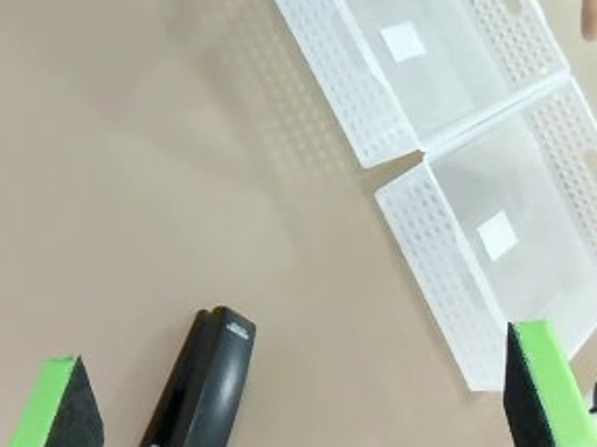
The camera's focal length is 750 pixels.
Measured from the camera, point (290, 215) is 23 inches away.
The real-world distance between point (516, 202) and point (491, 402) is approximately 8 inches.
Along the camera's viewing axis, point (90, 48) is 20 inches out.
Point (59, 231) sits 18 inches from the camera.
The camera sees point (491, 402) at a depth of 26 inches.
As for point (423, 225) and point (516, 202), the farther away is point (516, 202).
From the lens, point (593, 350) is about 30 inches away.
